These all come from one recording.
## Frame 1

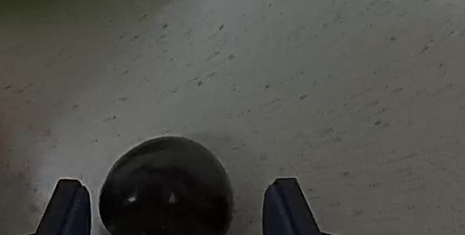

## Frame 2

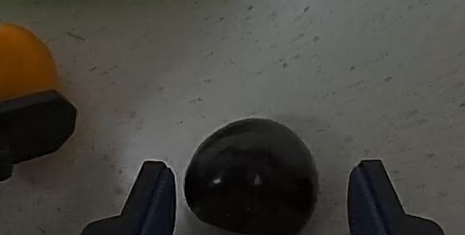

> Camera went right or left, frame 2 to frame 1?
right
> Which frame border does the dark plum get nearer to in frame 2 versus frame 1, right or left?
right
